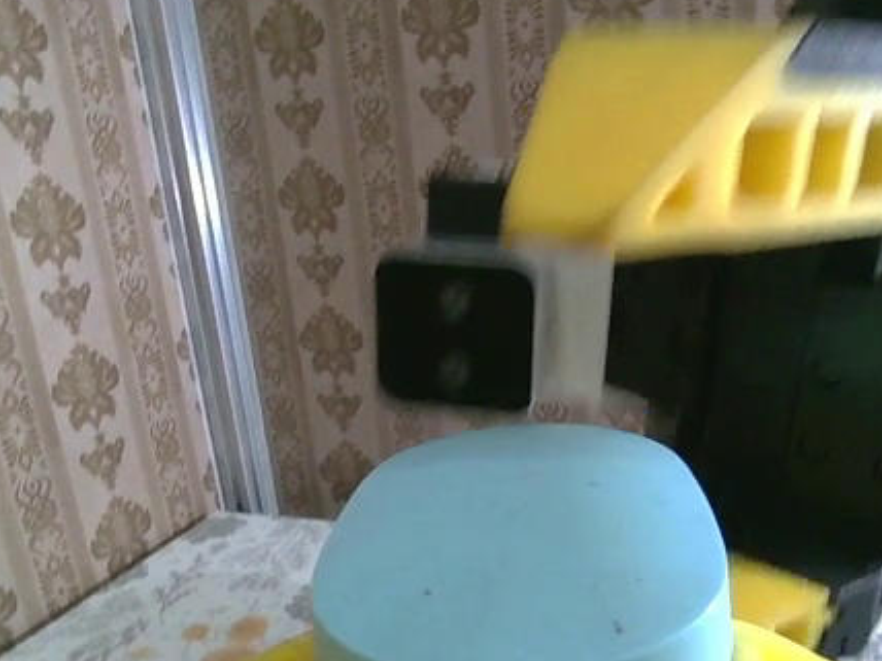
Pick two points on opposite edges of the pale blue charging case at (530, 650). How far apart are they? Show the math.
Physical size: about 3.5 cm
Opposite edges: (316, 650), (730, 650)
Size in the image = 730 - 316 = 414 px
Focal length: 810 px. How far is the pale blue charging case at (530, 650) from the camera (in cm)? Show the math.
Depth = focal length * physical size / size in the image = 810 * 3.5 / 414 = 6.8 cm
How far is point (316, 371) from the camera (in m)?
0.78
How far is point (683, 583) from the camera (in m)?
0.07
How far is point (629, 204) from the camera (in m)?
0.09
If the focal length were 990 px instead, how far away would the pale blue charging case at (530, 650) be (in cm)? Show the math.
Depth = focal length * physical size / size in the image = 990 * 3.5 / 414 = 8.4 cm
